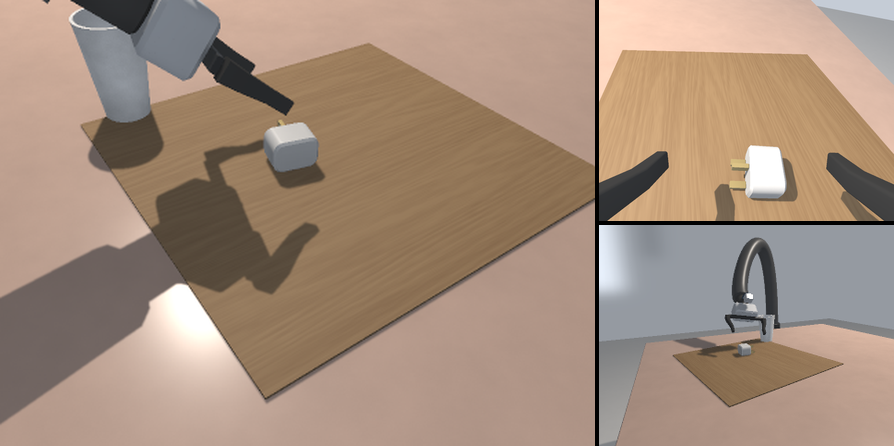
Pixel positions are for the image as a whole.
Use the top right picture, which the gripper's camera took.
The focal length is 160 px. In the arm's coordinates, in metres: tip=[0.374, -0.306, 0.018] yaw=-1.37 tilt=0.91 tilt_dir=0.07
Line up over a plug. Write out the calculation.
Plug: at (761, 173)
Going straight down, the gripper lands at: (736, 186)
Error right in the picture ≈ 0.018 m
Error up in the picture ≈ 0.005 m
Picture right, in the arm's axes = (cos(yaw), sin(yaw)) = (cos(-1.37), sin(-1.37)) = (0.199, -0.980)
Picture up, in the arm's axes = (-sin(yaw), cos(yaw)) = (0.980, 0.199)
Move = error right × picture right + error up × picture up = 0.018 × (0.199, -0.980) + 0.005 × (0.980, 0.199) = (0.008, -0.017) m
Goal = tip + move = (0.374, -0.306) + (0.008, -0.017) = (0.382, -0.323) m
Length of the move = √(0.008² + (-0.017)²) = 0.019 m
Lined up before moving (within 0.02 m)? 0.019 < 0.02, so yes
